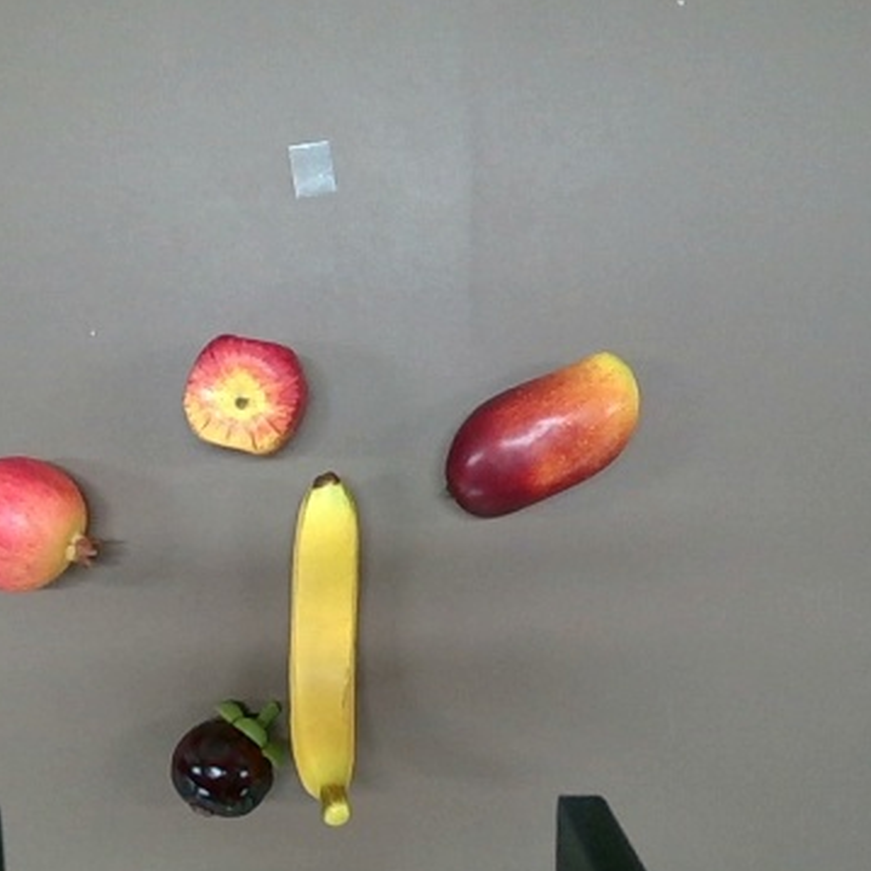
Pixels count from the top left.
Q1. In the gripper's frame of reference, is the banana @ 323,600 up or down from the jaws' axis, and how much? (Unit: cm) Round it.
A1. 5 cm down

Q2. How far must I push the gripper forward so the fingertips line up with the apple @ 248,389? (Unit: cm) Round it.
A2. 35 cm

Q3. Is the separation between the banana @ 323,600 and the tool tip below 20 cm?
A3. no

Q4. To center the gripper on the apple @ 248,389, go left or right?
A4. left

